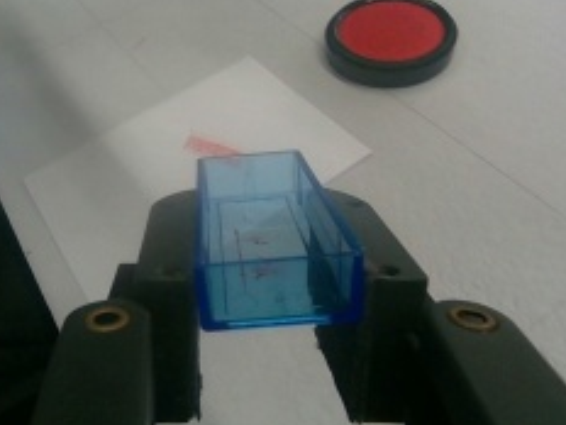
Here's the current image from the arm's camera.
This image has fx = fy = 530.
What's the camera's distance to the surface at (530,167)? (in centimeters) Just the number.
25.3
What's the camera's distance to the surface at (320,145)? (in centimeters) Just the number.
26.8
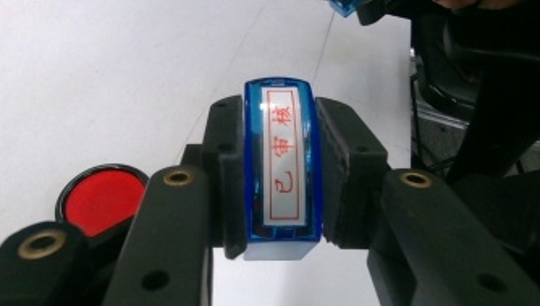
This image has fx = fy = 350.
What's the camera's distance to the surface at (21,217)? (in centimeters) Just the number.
23.9
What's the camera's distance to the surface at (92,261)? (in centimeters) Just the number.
6.8
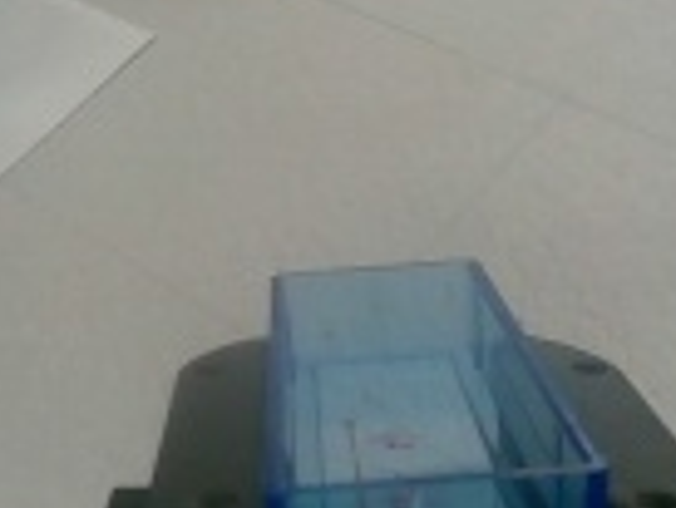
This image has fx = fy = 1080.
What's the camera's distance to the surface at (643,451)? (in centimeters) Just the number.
8.2
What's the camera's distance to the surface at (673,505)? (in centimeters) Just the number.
7.6
